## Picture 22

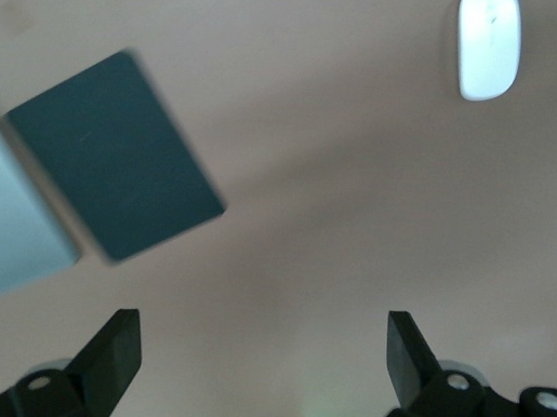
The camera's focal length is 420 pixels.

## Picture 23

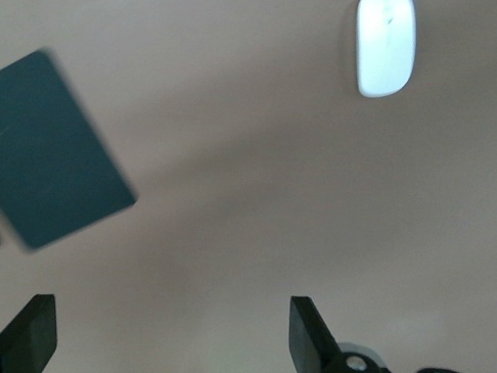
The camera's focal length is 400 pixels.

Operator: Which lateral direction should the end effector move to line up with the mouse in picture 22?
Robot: right
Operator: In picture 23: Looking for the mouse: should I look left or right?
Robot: right
